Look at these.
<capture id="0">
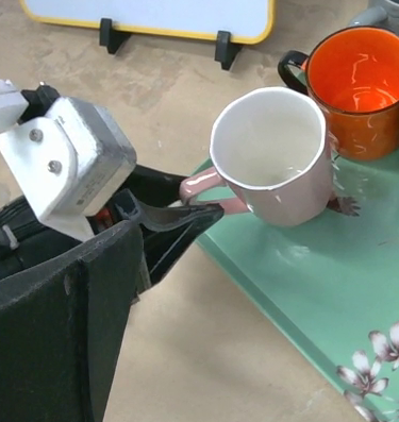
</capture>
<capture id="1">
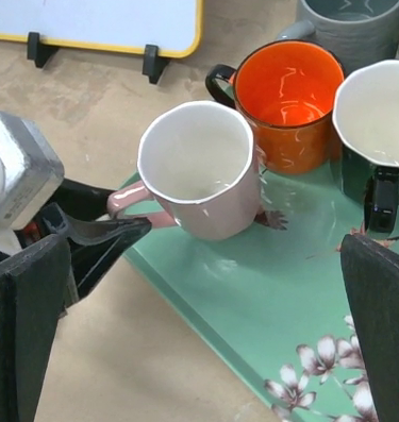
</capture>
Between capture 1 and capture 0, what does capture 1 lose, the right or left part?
left

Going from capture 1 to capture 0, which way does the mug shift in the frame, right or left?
right

